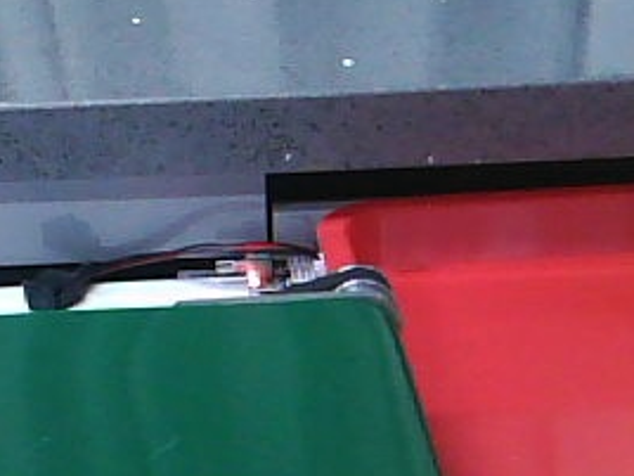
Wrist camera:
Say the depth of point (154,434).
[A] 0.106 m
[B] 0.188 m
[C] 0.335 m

C

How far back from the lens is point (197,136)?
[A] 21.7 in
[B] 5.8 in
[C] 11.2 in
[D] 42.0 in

A

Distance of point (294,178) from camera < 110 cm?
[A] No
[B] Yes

B

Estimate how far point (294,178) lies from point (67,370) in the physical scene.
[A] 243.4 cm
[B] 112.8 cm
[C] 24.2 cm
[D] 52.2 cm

C

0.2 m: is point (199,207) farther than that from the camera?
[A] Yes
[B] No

A

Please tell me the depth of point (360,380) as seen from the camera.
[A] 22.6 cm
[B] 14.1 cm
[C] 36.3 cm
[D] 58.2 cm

C

